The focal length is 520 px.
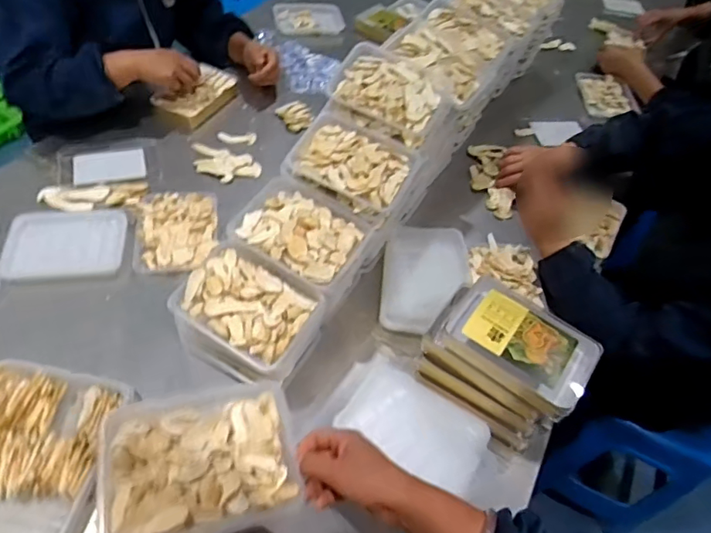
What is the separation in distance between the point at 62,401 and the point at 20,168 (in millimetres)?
520

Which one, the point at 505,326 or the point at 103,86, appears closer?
the point at 505,326

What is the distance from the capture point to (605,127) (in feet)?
3.621

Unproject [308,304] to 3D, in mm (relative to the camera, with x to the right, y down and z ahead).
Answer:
(-65, 53, 720)

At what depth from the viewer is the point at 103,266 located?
876 millimetres

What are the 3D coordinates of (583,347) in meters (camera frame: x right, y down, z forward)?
(0.298, 0.106, 0.682)

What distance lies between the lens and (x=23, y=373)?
2.373ft

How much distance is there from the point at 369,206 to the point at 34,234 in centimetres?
57.6

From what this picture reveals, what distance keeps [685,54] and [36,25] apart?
1.553 metres

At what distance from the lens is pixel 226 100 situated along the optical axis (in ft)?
3.898

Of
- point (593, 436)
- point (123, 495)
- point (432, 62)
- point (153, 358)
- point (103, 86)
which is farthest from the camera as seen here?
point (593, 436)

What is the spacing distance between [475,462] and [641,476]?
43.51 inches

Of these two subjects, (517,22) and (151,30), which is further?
(151,30)

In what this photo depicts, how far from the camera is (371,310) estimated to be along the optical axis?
889 millimetres

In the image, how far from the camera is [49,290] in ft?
2.760

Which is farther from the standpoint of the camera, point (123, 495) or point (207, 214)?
point (207, 214)

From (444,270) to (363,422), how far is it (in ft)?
1.060

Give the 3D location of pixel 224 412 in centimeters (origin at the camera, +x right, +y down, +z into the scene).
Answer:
(-13.9, 15.5, 55.2)

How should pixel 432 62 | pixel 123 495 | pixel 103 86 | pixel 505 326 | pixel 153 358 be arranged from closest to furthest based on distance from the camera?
1. pixel 123 495
2. pixel 505 326
3. pixel 153 358
4. pixel 432 62
5. pixel 103 86

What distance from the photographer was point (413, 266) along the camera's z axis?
0.894 metres

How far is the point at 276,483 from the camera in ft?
1.688

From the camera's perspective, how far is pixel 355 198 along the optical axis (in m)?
0.781

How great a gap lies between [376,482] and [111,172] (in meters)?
0.823
